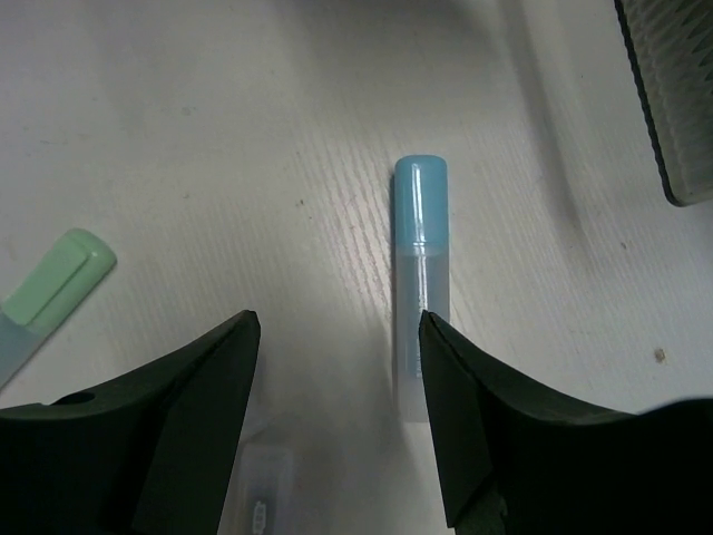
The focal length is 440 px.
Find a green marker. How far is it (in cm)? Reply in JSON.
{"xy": [80, 259], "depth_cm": 18.7}
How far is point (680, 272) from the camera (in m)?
0.212
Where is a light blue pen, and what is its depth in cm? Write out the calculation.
Position in the image: (419, 175)
Opposite edges: (395, 288), (447, 287)
Apparent size = sqrt((447 - 395)^2 + (288 - 287)^2) = 52 px
Actual size: about 2.4 cm
Depth = focal length * actual size / apparent size = 440 * 2.4 / 52 = 20.3 cm
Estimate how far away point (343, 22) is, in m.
0.216
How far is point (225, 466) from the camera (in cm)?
11.6
